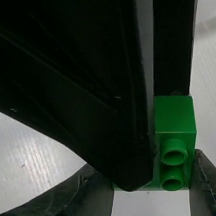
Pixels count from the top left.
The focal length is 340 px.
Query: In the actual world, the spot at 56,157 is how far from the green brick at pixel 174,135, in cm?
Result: 29.0
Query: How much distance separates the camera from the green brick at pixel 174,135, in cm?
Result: 11.5
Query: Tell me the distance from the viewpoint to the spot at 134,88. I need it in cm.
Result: 8.7
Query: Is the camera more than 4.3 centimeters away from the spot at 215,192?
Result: Yes
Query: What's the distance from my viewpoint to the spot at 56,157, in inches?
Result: 15.4
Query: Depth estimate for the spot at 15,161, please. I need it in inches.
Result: 15.5
